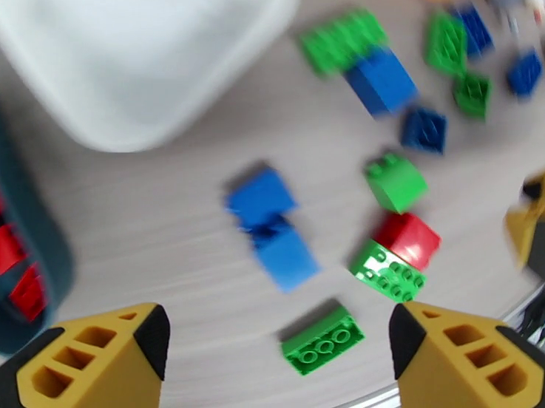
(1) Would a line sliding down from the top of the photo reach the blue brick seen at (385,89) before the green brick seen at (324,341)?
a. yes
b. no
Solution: a. yes
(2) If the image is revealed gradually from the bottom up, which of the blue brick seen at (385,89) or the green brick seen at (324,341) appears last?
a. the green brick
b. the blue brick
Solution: b. the blue brick
